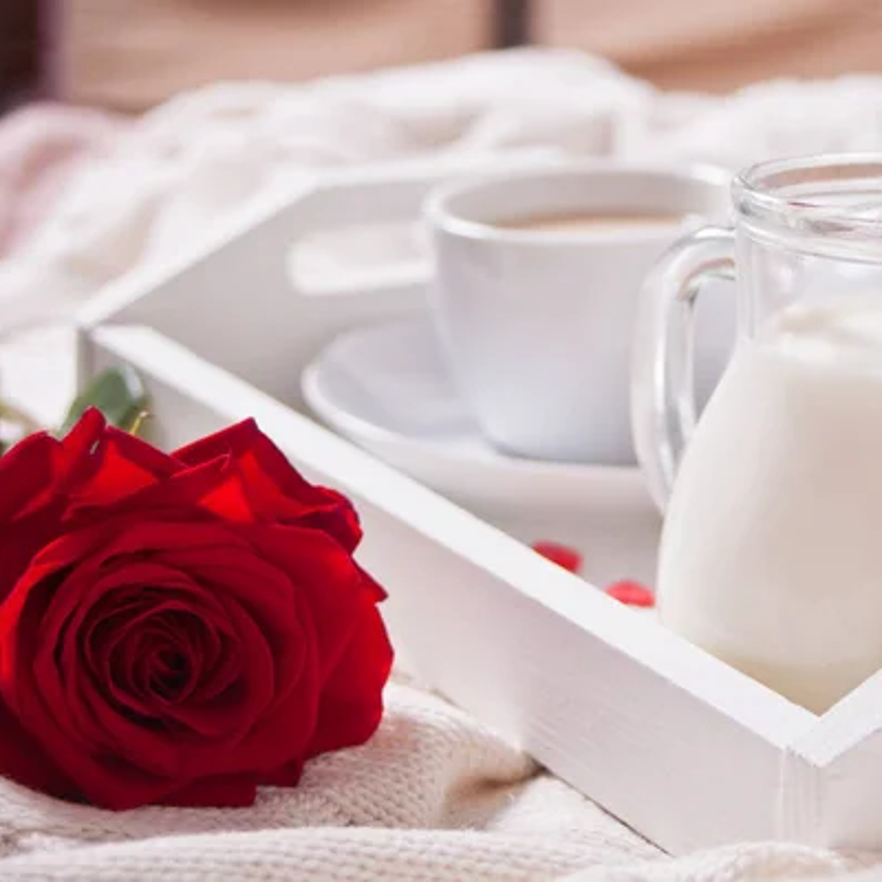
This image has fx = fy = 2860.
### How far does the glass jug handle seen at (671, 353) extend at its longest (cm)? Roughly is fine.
roughly 7 cm

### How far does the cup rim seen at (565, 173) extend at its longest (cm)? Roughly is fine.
roughly 9 cm

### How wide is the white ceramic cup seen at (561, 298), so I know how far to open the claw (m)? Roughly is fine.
roughly 0.09 m

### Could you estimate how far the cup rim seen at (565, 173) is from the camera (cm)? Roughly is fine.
roughly 90 cm

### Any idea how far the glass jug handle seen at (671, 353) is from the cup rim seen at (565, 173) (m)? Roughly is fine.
roughly 0.20 m

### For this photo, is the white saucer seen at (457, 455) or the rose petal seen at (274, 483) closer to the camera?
the rose petal

